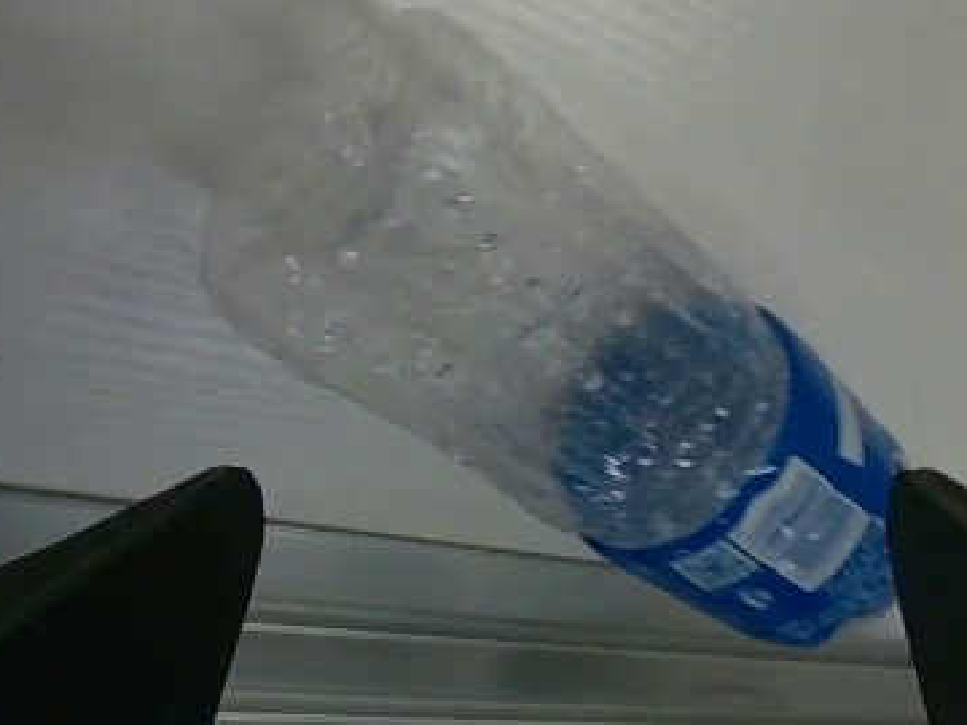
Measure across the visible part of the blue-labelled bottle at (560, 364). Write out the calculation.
Real span ≈ 7.2 cm
Edge pixels: (492, 480), (653, 210)
Span in the image = √((653 − 492)² + (480 − 210)²) = 314 px
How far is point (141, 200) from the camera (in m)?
0.19
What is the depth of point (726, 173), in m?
0.24
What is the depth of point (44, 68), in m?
0.17
